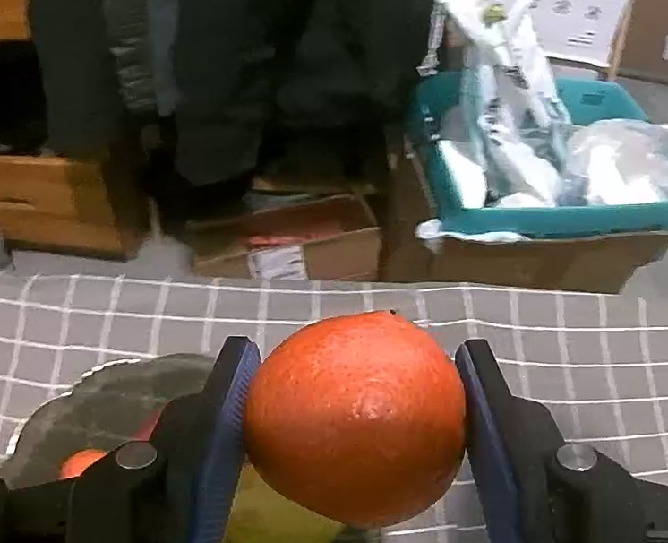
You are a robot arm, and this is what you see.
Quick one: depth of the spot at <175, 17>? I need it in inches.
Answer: 20.0 inches
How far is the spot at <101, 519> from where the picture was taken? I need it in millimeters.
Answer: 63 millimeters
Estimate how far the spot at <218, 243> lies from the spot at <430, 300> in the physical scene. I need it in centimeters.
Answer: 48.3 centimeters
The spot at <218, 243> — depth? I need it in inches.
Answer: 32.8 inches
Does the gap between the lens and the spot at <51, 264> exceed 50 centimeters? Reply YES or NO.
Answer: YES
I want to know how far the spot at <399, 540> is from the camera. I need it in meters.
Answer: 0.305 meters
